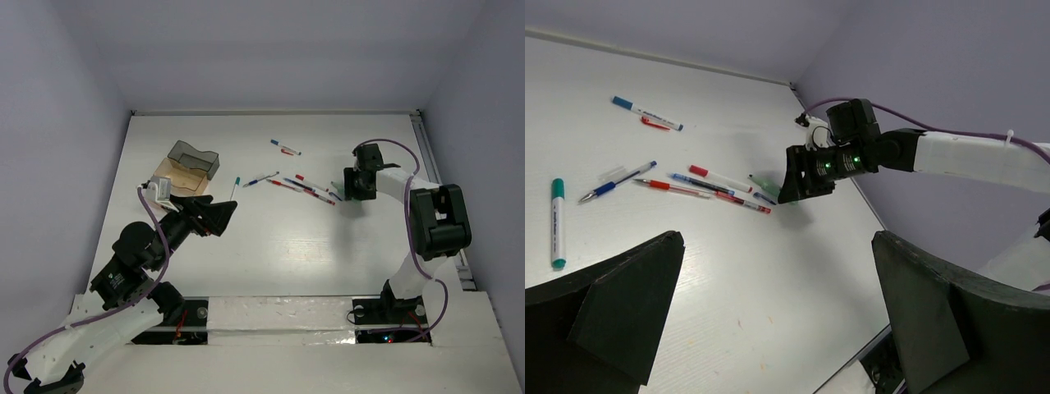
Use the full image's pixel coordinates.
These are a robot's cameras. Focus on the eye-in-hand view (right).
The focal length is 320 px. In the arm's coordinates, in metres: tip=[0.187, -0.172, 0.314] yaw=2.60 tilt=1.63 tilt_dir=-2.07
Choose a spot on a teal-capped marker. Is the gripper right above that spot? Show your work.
Teal-capped marker: at (556, 221)
Going straight down, the gripper lands at: (622, 383)
Offset right in the picture ≈ -0.132 m
Offset up in the picture ≈ 0.155 m
Picture right, in the arm's axes = (cos(yaw), sin(yaw)) = (cos(2.60), sin(2.60)) = (-0.857, 0.516)
Picture up, in the arm's axes = (-sin(yaw), cos(yaw)) = (-0.516, -0.857)
Move = offset right × picture right + offset up × picture up = -0.132 × (-0.857, 0.516) + 0.155 × (-0.516, -0.857) = (0.033, -0.201) m
New position = tip + move = (0.187, -0.172) + (0.033, -0.201) = (0.220, -0.373) m
Length of the move = √(0.033² + (-0.201)²) = 0.204 m
Lined up (within 0.02 m)? 0.204 ≥ 0.02, so no
